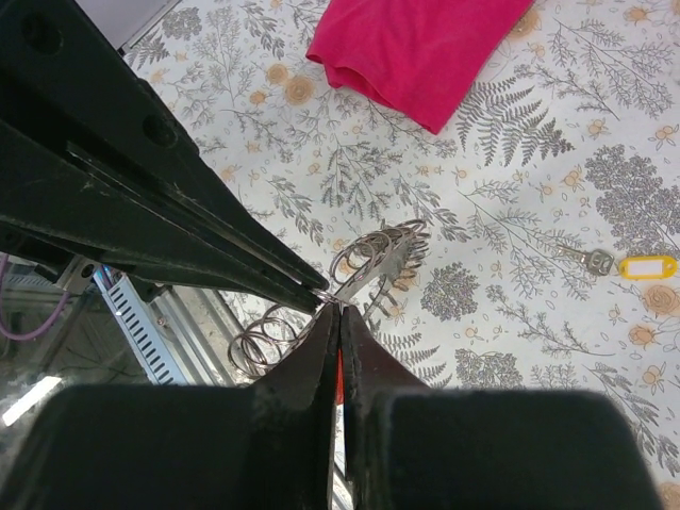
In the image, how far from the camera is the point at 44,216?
10.1 cm

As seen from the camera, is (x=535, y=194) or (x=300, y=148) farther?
(x=300, y=148)

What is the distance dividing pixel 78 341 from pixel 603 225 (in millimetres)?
767

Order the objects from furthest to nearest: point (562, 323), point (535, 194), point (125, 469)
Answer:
1. point (535, 194)
2. point (562, 323)
3. point (125, 469)

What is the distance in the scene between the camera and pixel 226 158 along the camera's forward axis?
532 millimetres

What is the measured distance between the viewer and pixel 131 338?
52.3 centimetres

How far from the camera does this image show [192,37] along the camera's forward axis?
57.9cm

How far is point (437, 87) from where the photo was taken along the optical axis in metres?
0.46

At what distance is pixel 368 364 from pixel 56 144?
9.3 cm

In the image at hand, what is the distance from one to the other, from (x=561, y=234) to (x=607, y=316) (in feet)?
0.29

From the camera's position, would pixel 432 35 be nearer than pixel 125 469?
No

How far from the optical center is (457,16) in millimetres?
462

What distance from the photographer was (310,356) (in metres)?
0.10

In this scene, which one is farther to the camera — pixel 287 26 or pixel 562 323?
pixel 287 26

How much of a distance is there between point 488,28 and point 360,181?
0.22m

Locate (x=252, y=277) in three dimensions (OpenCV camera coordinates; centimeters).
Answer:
(-2.9, 0.7, 13.9)

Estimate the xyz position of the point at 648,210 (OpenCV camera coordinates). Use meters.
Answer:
(0.302, -0.044, 0.401)

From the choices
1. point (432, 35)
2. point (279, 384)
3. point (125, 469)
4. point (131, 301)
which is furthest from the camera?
point (131, 301)

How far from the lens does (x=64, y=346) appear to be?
0.67m

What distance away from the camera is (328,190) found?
0.49 meters

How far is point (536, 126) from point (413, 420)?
48.1 cm

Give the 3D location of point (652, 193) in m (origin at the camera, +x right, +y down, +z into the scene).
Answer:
(0.308, -0.061, 0.402)

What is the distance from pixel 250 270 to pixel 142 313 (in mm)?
451
